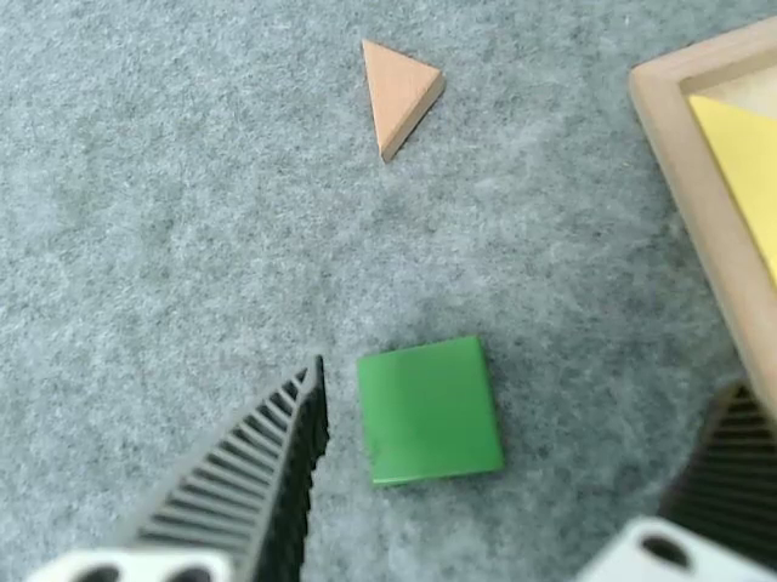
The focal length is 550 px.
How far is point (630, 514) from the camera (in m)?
0.134
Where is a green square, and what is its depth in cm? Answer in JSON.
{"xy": [429, 409], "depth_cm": 14.5}
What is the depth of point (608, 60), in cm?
16.6
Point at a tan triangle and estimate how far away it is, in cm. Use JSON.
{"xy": [401, 87], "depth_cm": 17.8}
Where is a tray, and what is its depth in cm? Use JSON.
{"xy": [687, 170], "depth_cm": 14.0}
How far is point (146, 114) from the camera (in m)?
0.213
